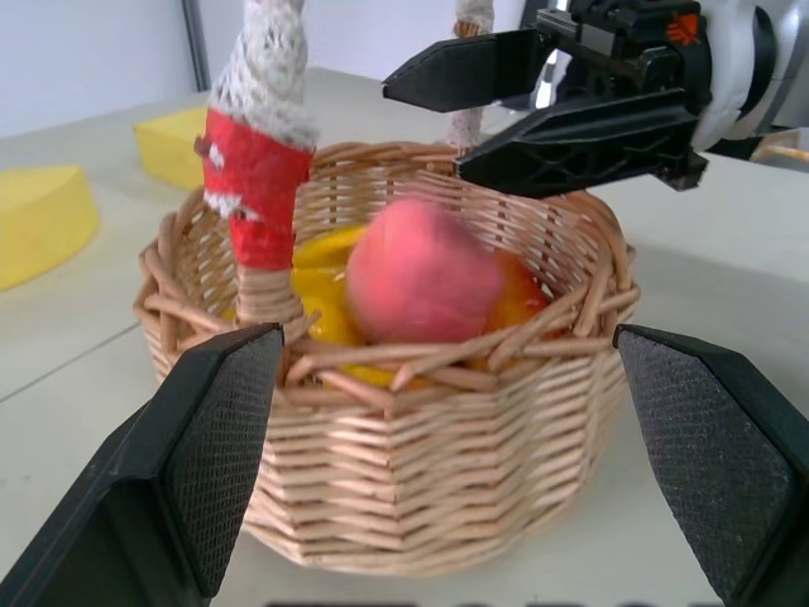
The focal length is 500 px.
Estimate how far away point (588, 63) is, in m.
0.19
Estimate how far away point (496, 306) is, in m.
0.23
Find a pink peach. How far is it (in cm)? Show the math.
Location: (420, 272)
Opposite edges: (345, 269), (499, 269)
Apparent span = 499 - 345 = 154 px
Physical span ≈ 6.9 cm
Distance from the camera = focal length * physical span / apparent span = 500 * 6.9 / 154 = 22.4 cm
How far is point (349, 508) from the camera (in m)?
0.16
